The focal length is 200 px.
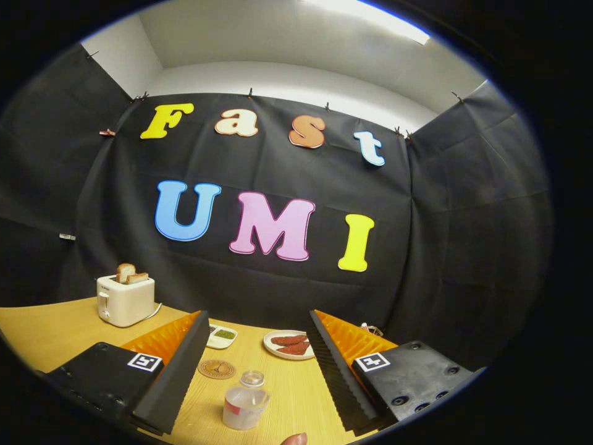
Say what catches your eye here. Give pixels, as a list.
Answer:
- person [294, 439]
- light wooden tabletop [47, 334]

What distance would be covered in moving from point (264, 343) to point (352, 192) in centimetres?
82.1

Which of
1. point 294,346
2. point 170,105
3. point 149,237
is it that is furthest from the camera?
point 170,105

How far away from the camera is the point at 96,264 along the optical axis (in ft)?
2.169

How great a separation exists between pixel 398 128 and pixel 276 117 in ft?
2.889

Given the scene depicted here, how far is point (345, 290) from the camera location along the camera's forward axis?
0.863 meters

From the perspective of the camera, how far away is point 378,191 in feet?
3.232

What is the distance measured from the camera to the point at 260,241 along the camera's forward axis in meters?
0.837

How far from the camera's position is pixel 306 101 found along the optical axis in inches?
44.14

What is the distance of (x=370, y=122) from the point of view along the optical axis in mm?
1106

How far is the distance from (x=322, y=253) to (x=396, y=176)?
66.8 cm

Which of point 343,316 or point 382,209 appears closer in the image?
point 343,316

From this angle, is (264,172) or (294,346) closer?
(294,346)

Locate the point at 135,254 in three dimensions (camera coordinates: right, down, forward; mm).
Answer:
(-752, 172, 725)

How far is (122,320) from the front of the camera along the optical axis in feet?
1.173

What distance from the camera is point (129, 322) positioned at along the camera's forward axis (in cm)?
38.2

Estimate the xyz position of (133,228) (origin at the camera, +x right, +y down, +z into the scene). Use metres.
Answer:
(-0.769, 0.024, 0.740)

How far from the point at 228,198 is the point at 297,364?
30.49 inches
